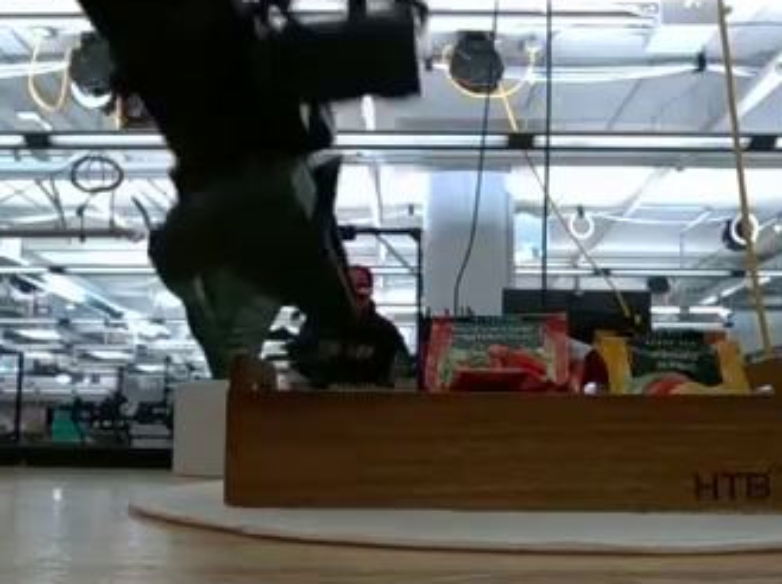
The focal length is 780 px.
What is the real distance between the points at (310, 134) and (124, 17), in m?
0.141
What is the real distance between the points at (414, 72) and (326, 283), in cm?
9.3
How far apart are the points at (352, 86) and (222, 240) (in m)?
0.089
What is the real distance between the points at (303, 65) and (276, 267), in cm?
8.2
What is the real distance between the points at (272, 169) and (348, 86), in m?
0.071
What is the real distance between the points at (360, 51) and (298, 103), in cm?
3.1
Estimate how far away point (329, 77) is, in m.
0.294
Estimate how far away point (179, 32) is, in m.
0.283
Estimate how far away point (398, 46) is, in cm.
29.0
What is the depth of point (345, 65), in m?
0.292
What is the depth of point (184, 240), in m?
0.250
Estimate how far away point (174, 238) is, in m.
0.249
